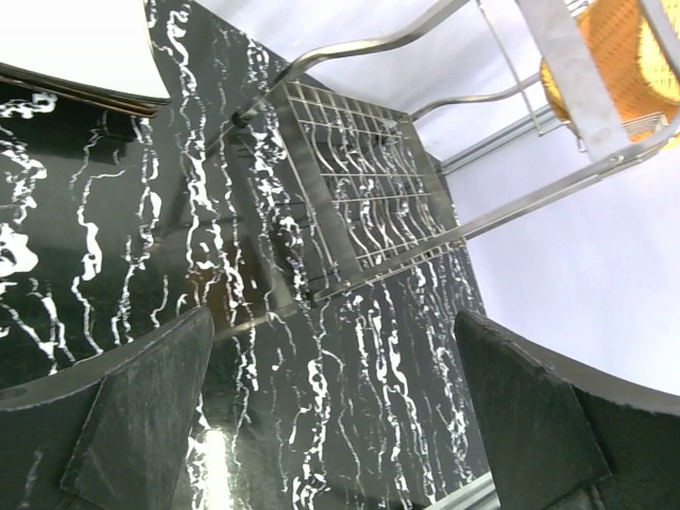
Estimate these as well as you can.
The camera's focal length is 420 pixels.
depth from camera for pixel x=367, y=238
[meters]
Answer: 0.681 m.
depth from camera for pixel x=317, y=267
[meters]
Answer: 0.563 m.
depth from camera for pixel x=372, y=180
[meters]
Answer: 0.764 m.
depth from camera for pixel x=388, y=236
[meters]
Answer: 0.735 m.
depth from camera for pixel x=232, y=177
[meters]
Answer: 0.504 m.
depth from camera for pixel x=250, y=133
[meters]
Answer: 0.558 m.
